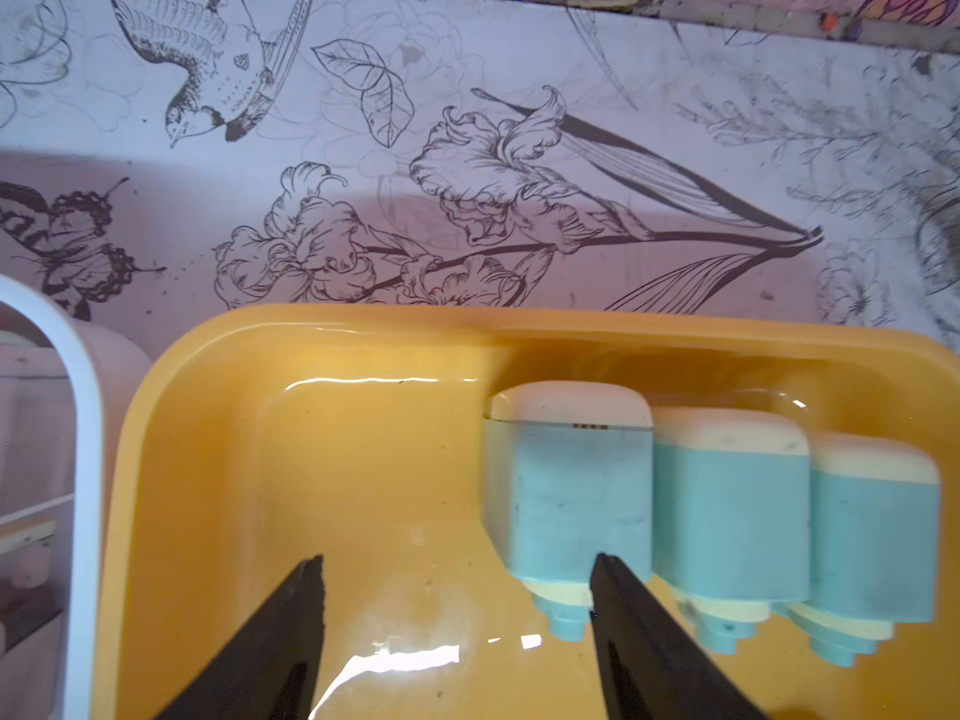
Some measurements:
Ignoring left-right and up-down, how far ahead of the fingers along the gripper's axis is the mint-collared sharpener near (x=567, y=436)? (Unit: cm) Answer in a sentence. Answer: Projected onto the approach axis, the distance from the fingertips to the mint-collared sharpener near (x=567, y=436) comes to 5.3 cm.
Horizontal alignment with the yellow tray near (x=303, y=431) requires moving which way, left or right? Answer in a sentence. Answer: With respect to the fingers, the yellow tray near (x=303, y=431) is located on the left.
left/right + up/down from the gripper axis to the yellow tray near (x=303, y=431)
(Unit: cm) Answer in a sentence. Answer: To line the gripper up with the yellow tray near (x=303, y=431) in its own frame, it should move 8.2 cm left and 3.9 cm down.
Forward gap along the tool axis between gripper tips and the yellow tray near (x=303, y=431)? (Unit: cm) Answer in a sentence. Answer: The approach depth from the fingertips to the yellow tray near (x=303, y=431) is about 10.7 cm.
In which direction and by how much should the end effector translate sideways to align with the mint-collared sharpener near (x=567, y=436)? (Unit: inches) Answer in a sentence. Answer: The lateral move that lines the hand up with the mint-collared sharpener near (x=567, y=436) is 1.4 in right.
